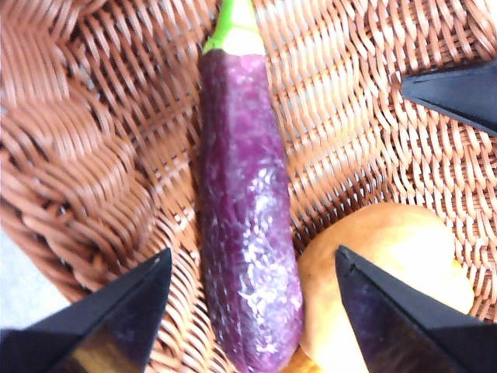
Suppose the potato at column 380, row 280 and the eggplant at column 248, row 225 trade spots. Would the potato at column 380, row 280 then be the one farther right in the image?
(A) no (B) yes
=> A
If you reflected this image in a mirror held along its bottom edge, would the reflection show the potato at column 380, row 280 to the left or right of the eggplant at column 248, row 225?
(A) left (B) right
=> B
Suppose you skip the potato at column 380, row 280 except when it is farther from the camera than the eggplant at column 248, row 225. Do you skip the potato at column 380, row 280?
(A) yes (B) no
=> A
